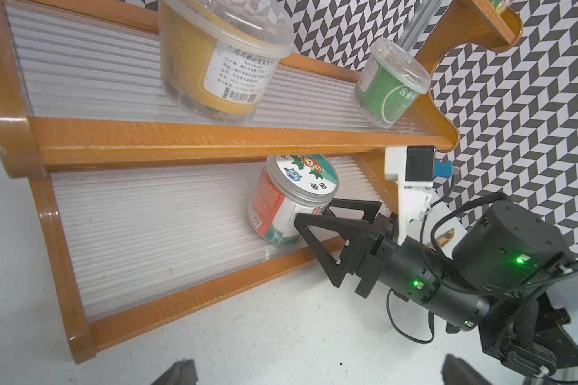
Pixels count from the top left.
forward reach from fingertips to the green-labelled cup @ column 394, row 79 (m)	0.247
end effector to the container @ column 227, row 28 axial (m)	0.102
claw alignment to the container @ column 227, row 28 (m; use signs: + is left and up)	[0.040, 0.107]
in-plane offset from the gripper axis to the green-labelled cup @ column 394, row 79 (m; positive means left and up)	[-0.097, 0.082]
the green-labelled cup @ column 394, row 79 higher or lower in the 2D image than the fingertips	higher
